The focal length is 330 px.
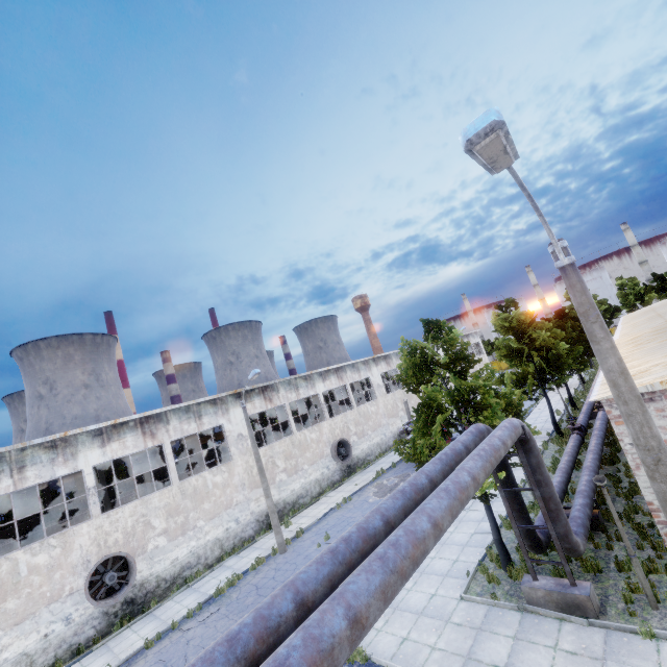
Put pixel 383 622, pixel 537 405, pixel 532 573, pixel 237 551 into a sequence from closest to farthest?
pixel 532 573 < pixel 383 622 < pixel 237 551 < pixel 537 405

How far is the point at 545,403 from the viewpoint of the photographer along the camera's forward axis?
33.3 metres

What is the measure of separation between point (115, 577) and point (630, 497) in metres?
23.7

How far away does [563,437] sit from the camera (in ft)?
73.6

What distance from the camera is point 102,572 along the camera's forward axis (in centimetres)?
1709

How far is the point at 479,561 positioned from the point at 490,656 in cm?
341

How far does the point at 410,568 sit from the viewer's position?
16.0 feet

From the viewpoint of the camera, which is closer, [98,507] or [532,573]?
[532,573]

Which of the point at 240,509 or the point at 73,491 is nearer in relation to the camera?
the point at 240,509

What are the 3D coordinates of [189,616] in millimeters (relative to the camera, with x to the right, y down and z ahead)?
(-6651, 13038, 15367)

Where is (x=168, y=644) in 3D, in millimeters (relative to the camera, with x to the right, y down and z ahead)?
(-6896, 12986, 13922)

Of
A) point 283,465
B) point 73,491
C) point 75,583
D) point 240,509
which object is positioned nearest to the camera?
point 75,583

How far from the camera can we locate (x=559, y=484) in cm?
1393

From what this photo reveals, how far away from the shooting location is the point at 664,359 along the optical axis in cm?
1175

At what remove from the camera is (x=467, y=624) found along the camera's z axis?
1000 centimetres

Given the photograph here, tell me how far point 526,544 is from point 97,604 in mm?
19195

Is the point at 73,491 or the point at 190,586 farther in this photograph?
the point at 73,491

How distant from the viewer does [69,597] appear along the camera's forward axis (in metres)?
15.8

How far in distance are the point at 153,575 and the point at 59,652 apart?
4.23 m

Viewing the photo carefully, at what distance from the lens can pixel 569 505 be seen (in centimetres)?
1441

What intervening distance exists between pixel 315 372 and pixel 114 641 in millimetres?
20884

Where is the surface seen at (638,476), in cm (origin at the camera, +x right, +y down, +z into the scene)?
(924, 434, 1011)

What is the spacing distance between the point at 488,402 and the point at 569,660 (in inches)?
261
